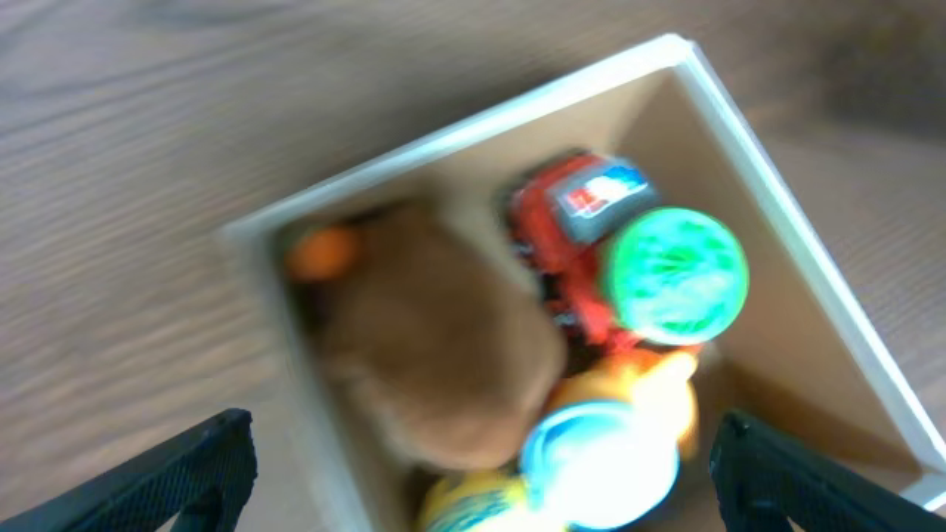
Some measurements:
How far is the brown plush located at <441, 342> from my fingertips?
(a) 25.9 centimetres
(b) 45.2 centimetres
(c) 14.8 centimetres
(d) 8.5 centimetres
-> d
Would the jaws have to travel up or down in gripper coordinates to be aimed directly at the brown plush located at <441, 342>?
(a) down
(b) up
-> a
